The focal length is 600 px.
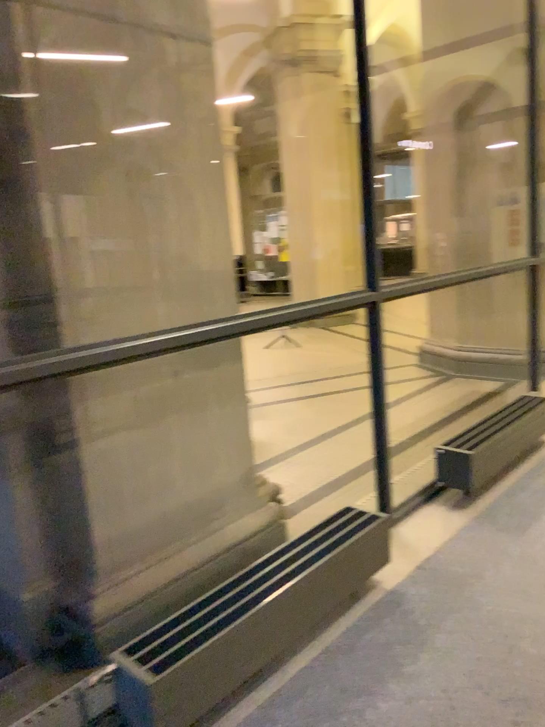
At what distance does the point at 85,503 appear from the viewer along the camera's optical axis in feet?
7.28

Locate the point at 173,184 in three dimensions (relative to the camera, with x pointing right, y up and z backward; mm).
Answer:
(-394, 685, -2416)

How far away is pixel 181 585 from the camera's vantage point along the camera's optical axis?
8.02 ft

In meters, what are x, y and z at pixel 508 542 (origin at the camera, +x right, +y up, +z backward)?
(1.05, -0.83, -2.67)

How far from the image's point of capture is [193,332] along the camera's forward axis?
2.01m

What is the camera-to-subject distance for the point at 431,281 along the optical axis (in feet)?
10.4

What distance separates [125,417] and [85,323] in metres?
0.40

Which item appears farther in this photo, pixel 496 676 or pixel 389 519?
pixel 389 519

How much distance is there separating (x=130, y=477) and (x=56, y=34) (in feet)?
5.24

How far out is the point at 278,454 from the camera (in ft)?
13.2

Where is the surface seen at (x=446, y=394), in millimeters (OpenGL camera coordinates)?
(1433, -322, -4949)

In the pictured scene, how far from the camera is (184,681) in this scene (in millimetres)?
1721

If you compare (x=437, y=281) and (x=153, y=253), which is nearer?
(x=153, y=253)

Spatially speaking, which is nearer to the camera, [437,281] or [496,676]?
[496,676]

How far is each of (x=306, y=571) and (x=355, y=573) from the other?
43cm

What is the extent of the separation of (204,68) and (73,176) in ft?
2.63

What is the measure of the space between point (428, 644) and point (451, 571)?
48cm

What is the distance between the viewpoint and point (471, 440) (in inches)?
130

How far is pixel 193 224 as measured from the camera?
2.51 m

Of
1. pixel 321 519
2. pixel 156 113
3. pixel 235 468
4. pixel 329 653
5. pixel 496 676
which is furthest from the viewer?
pixel 321 519

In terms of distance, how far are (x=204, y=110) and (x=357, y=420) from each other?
285cm

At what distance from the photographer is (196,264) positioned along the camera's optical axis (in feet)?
8.30

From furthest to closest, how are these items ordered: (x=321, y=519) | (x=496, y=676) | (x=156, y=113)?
(x=321, y=519) → (x=156, y=113) → (x=496, y=676)
